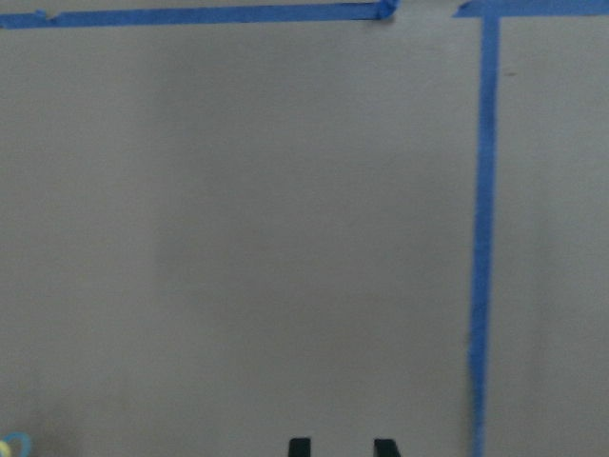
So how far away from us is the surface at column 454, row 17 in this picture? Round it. 10 in
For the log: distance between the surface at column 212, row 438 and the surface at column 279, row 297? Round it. 3 in
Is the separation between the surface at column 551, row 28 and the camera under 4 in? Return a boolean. False
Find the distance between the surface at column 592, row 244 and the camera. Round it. 9 in
